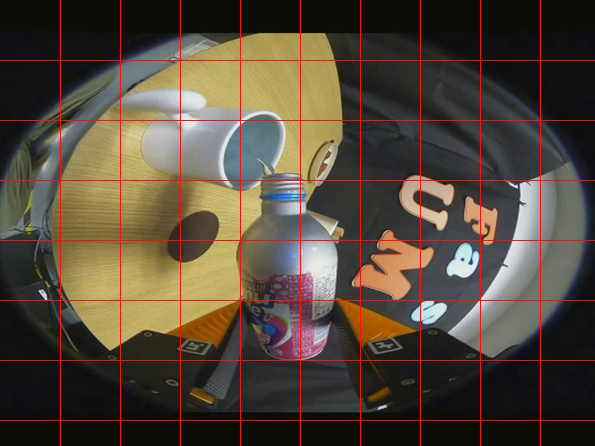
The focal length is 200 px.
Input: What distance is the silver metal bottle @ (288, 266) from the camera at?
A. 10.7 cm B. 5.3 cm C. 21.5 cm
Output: A. 10.7 cm
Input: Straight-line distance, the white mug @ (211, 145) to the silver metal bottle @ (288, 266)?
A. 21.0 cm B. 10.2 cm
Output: B. 10.2 cm
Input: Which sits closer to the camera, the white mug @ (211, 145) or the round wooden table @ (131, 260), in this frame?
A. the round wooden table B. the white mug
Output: B. the white mug
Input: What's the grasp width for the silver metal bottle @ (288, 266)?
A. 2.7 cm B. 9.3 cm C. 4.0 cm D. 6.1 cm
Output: D. 6.1 cm
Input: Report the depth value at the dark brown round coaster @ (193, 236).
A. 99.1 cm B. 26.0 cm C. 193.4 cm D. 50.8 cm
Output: B. 26.0 cm
